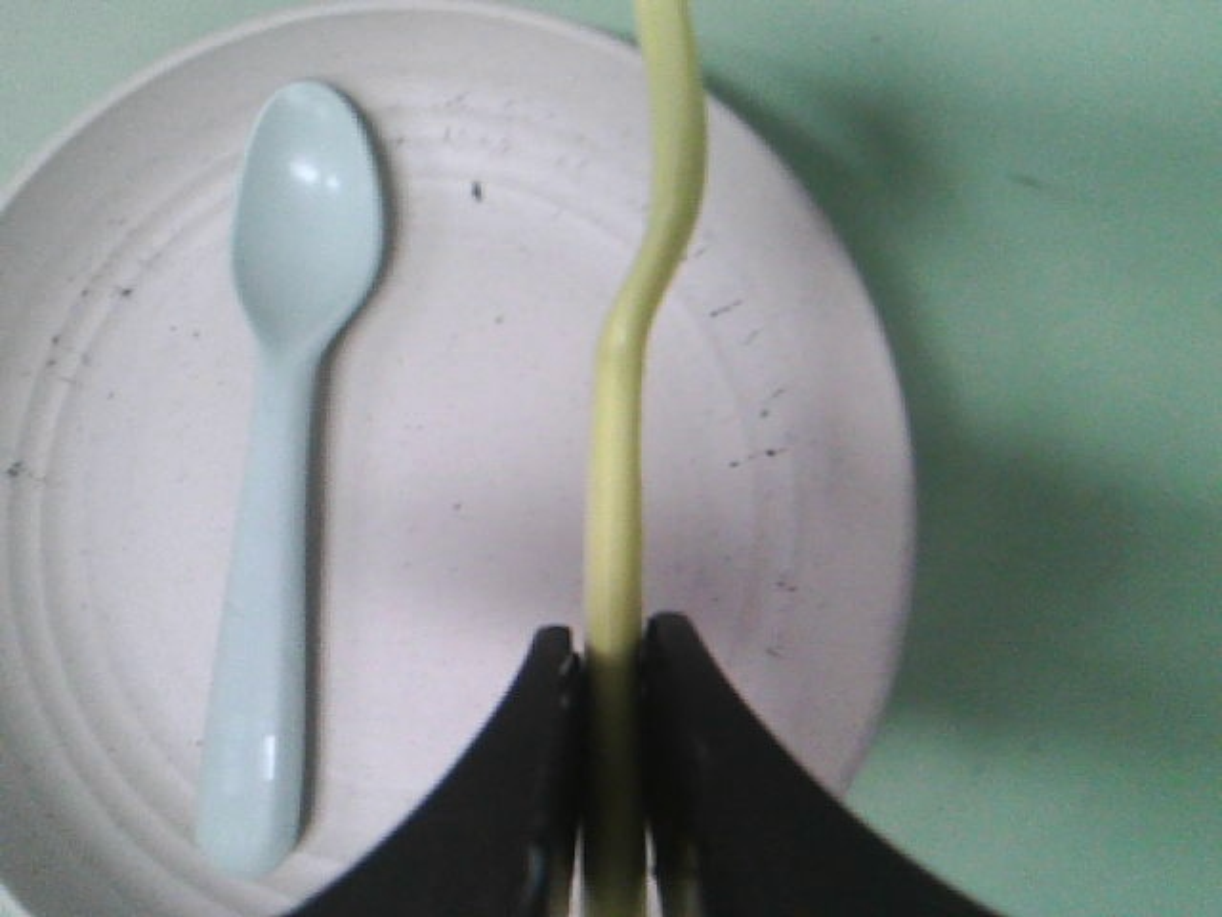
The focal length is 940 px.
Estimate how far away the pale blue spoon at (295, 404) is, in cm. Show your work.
True size: about 15.5 cm
Endpoints: (259, 873), (320, 84)
Size in pixels = sqrt((320 - 259)^2 + (873 - 84)^2) = 791 px
Distance from the camera = focal length * true size / size in pixels = 940 * 15.5 / 791 = 18.4 cm
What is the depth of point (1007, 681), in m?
0.19
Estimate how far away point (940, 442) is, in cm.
19.0
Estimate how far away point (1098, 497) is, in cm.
18.8
